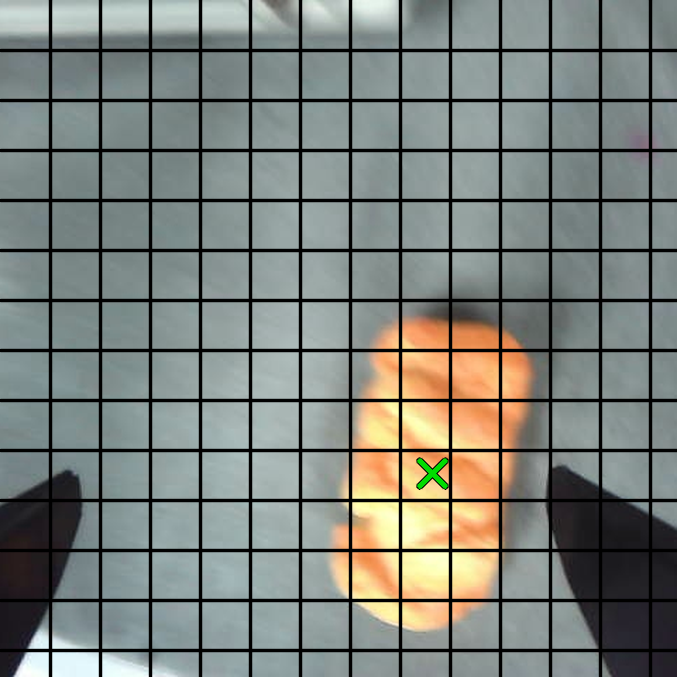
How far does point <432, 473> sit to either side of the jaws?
40 mm right.
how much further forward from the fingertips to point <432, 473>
81 mm.
